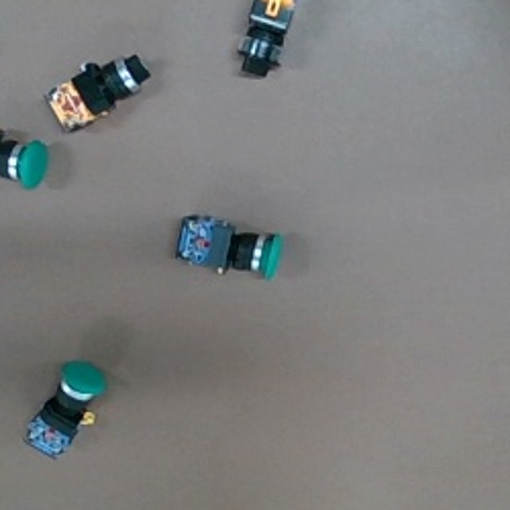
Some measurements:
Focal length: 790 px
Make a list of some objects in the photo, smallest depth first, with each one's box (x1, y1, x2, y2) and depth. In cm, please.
1. small toy robot: [45, 55, 149, 133], 59.6 cm
2. small toy robot: [175, 216, 284, 279], 61.3 cm
3. small toy robot: [24, 361, 108, 459], 64.8 cm

